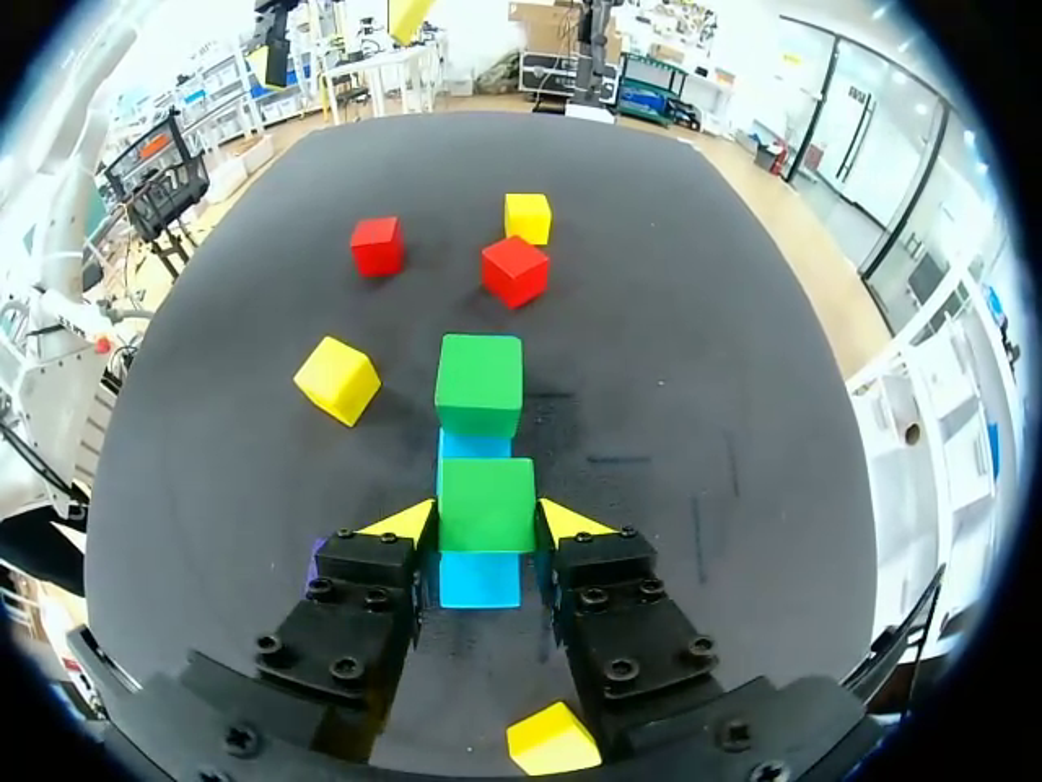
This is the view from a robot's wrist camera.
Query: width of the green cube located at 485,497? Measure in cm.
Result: 2.8 cm
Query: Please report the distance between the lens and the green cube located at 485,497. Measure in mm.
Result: 98 mm, roughly.
